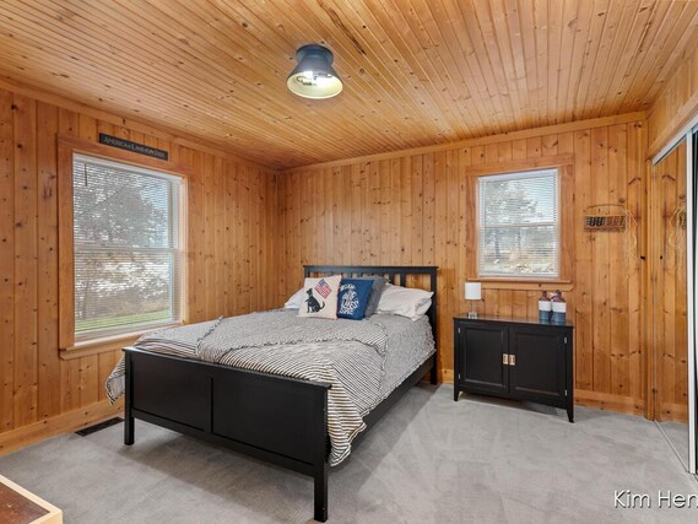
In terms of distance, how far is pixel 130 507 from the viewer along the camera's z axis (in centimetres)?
196

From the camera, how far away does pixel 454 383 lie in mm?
3347

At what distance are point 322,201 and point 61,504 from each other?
3.51 m

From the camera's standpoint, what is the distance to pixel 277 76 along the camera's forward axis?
2482mm

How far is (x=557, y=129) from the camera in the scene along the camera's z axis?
3305 mm

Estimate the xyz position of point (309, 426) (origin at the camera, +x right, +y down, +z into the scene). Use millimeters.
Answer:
(-199, 845, 1886)

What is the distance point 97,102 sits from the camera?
2920 mm

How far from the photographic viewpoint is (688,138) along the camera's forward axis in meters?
2.19

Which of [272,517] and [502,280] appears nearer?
[272,517]

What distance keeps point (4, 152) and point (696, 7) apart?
4167 mm

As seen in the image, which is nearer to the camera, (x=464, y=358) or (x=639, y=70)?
(x=639, y=70)

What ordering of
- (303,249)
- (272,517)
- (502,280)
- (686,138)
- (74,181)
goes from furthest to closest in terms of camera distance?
1. (303,249)
2. (502,280)
3. (74,181)
4. (686,138)
5. (272,517)

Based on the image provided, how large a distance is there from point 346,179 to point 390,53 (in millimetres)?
2272

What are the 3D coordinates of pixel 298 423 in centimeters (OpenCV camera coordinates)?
(-26, 85, 192)

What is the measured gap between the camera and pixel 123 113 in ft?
10.3

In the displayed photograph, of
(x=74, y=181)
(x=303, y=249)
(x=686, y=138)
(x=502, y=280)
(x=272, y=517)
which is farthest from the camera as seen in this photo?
(x=303, y=249)

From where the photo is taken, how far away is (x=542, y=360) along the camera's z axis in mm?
2989

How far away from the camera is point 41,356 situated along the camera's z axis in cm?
278

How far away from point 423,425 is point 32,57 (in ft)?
11.8

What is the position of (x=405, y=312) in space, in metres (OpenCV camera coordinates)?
(0.55, 0.48, 3.49)

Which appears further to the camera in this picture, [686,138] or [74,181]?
[74,181]

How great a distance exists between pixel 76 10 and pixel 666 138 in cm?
364

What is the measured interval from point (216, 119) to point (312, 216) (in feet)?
5.63
